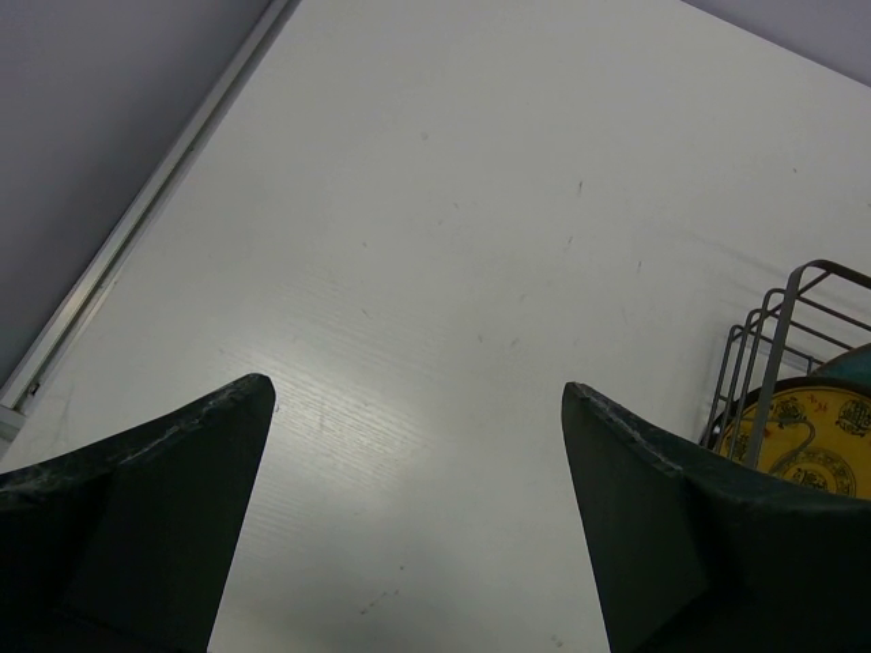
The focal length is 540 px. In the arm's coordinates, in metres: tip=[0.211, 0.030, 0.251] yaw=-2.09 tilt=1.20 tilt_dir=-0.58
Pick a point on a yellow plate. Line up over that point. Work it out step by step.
Yellow plate: at (833, 463)
Where the gripper would land: (371, 457)
Offset right in the image: about 0.294 m
Offset up in the image: about -0.004 m
Image right, in the arm's axes = (cos(yaw), sin(yaw)) = (cos(-2.09), sin(-2.09)) = (-0.496, -0.868)
Image up, in the arm's axes = (-sin(yaw), cos(yaw)) = (0.868, -0.496)
Move = offset right * image right + offset up * image up = 0.294 * (-0.496, -0.868) + (-0.004) * (0.868, -0.496) = (-0.149, -0.253) m
Target = tip + move = (0.211, 0.030) + (-0.149, -0.253) = (0.062, -0.223) m
Length of the move = sqrt((-0.149)^2 + (-0.253)^2) = 0.294 m
Lined up already (within 0.02 m)? 0.294 >= 0.02, so no
